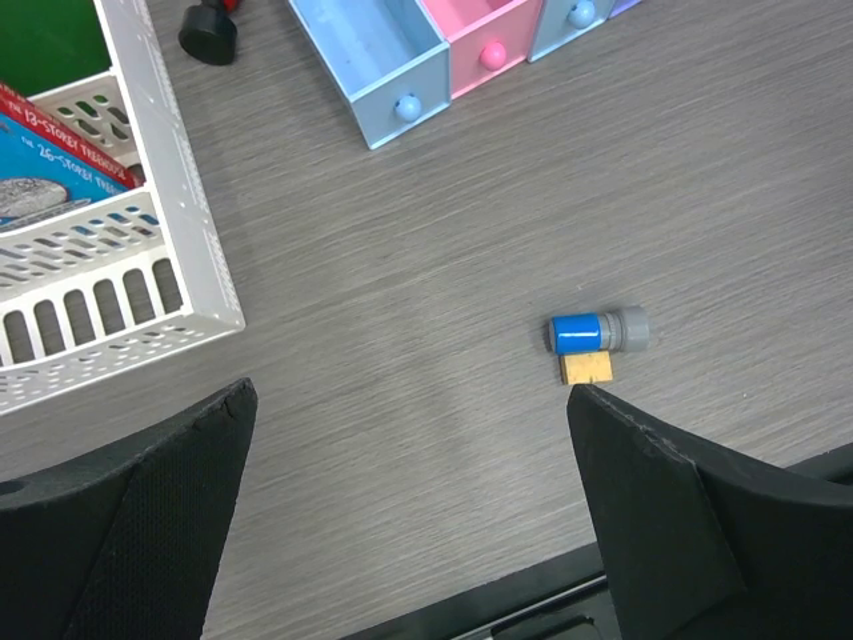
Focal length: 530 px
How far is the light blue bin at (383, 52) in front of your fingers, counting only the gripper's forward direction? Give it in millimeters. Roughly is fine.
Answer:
351 mm.
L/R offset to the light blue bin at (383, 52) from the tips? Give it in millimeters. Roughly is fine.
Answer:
Left 29 mm.
